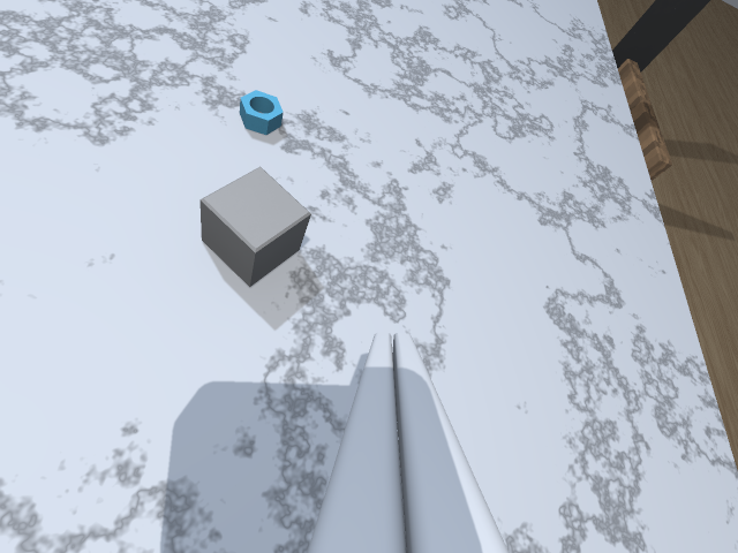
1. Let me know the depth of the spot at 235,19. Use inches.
10.1
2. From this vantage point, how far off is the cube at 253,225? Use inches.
6.1
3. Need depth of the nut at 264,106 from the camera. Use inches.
8.8
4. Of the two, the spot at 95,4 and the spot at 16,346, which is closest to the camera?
spot at 16,346
